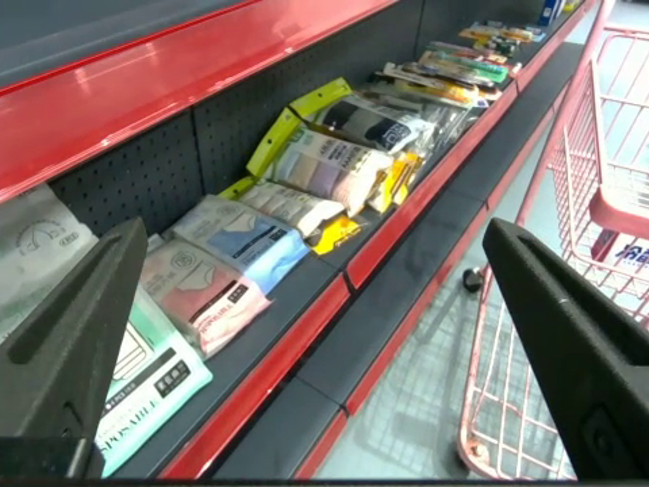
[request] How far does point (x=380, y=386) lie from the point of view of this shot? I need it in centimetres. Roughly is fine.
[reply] around 110 cm
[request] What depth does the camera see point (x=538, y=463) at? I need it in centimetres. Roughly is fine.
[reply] around 96 cm
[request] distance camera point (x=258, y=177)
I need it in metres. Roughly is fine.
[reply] around 0.83 m
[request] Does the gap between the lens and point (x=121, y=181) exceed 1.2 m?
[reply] no
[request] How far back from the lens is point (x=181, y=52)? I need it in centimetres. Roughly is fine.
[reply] around 24 cm
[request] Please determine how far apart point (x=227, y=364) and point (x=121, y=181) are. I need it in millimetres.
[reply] around 317 mm
